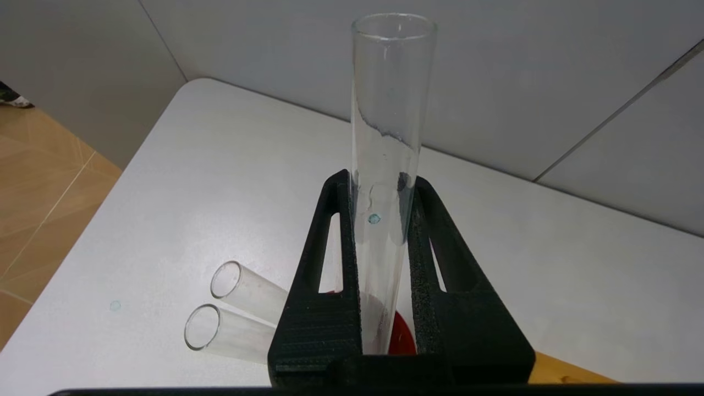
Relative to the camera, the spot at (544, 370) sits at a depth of 28.1 cm.
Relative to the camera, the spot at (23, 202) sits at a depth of 114.0 cm.
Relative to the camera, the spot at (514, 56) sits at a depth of 24.3 cm.
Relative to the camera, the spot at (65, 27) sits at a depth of 40.7 cm.
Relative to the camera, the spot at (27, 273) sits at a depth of 105.0 cm.
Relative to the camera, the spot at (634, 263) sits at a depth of 33.1 cm.
